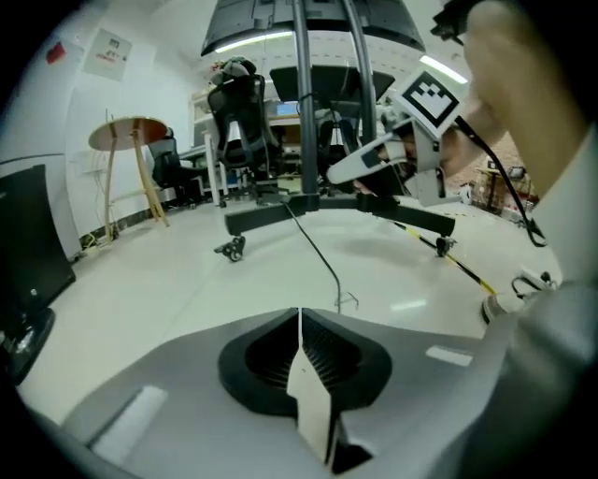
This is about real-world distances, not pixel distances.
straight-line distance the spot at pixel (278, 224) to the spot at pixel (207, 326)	18.1 in.
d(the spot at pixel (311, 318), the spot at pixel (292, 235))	15.1 in.
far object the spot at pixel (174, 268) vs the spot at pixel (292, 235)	The spot at pixel (292, 235).
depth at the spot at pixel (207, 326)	6.5 in.
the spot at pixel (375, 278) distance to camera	9.8 in.
